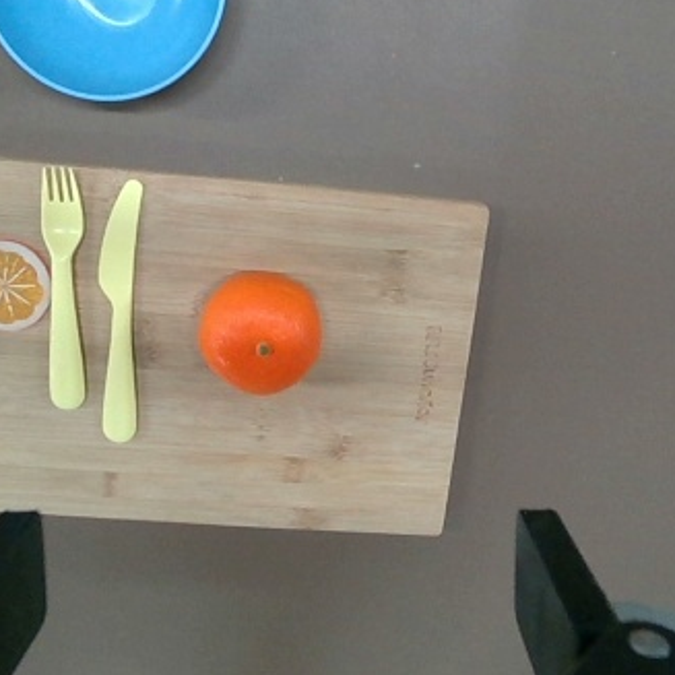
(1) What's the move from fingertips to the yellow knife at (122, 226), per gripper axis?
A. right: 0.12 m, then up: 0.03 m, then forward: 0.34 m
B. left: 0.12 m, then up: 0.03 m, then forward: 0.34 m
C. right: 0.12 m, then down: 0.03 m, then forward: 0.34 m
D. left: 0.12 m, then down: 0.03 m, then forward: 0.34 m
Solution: B
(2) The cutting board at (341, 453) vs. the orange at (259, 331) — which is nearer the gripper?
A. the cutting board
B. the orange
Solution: B
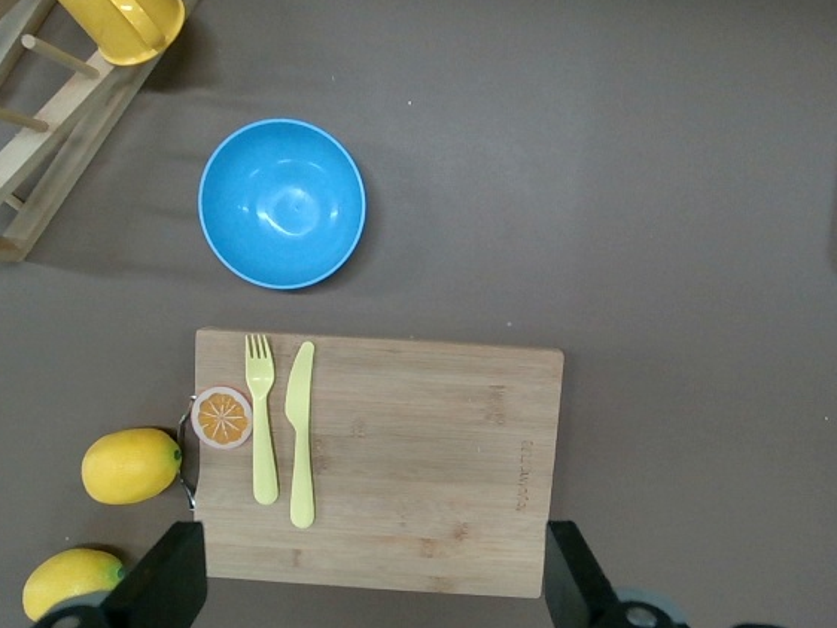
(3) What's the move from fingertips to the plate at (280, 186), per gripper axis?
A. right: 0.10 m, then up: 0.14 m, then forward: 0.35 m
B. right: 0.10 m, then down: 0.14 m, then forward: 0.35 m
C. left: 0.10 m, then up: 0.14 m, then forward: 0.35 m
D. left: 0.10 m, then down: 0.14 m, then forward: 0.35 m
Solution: C
